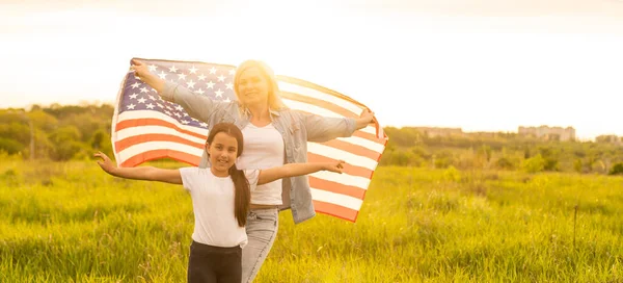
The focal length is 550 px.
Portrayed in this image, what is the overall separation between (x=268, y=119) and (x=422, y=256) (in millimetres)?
3085

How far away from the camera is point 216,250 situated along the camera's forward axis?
3590mm

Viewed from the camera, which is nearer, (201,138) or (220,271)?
(220,271)

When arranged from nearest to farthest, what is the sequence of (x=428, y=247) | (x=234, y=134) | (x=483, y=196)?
(x=234, y=134), (x=428, y=247), (x=483, y=196)

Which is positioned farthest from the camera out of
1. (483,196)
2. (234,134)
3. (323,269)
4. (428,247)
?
(483,196)

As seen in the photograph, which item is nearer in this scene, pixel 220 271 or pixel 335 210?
pixel 220 271

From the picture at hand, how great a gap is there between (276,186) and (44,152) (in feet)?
68.1

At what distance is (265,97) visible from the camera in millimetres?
4289

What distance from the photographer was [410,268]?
573 cm

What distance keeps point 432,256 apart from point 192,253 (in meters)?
3.62

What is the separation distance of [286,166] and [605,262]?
4.38 meters

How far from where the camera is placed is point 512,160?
28703 millimetres

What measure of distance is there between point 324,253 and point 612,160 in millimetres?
34540

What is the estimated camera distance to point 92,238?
6.82 metres

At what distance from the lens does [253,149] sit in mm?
4172

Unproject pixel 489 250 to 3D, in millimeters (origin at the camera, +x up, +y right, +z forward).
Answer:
(-1289, 2115, 6520)

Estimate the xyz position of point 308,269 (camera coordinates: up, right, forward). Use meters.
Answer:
(-1.30, -0.03, 5.57)

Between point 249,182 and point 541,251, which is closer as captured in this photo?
point 249,182

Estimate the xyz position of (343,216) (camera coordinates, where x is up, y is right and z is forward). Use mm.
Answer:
(-835, 351, 6086)

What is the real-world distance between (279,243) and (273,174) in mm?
3563

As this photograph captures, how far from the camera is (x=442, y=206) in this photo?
9.71 m

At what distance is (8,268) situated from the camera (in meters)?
6.02

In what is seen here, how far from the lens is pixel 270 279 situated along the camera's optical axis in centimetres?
550
